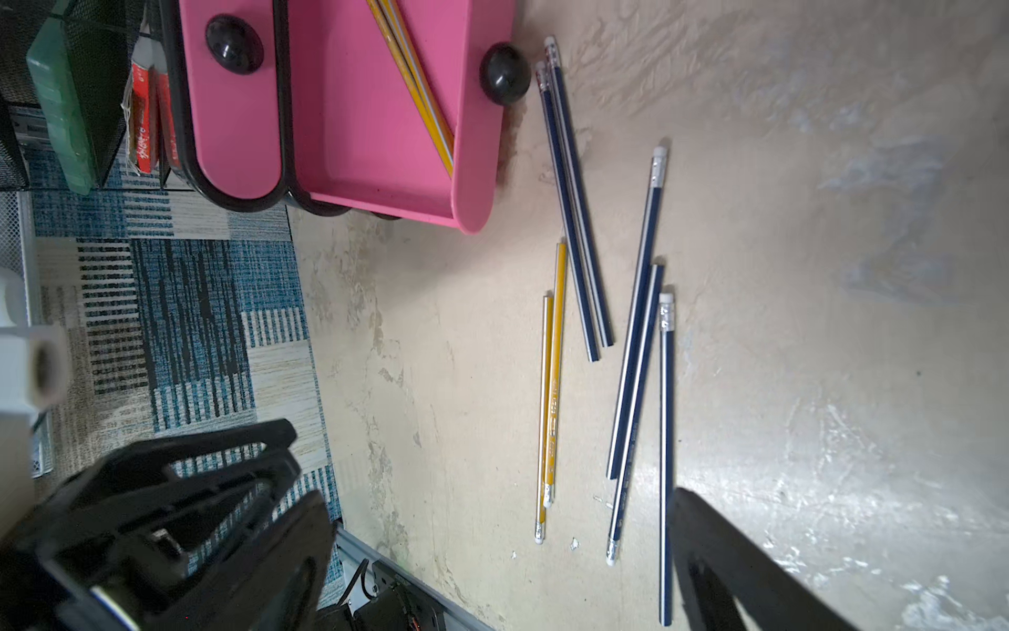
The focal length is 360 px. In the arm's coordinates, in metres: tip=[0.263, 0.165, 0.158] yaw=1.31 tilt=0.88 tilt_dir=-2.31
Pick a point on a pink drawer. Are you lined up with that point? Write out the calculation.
Pink drawer: pixel (371, 163)
Where the gripper would land if lowered straight down: (698, 393)
Offset right in the image ~ -0.237 m
Offset up in the image ~ 0.148 m
Image right, in the arm's axes = (cos(yaw), sin(yaw)) = (cos(1.31), sin(1.31)) = (0.258, 0.966)
Image up, in the arm's axes = (-sin(yaw), cos(yaw)) = (-0.966, 0.258)
Move = offset right * image right + offset up * image up = -0.237 * (0.258, 0.966) + 0.148 * (-0.966, 0.258) = (-0.204, -0.191) m
New position = tip + move = (0.263, 0.165) + (-0.204, -0.191) = (0.059, -0.026) m
Distance to move = sqrt((-0.204)**2 + (-0.191)**2) = 0.279 m
Lined up (within 0.02 m)? 0.279 >= 0.02, so no
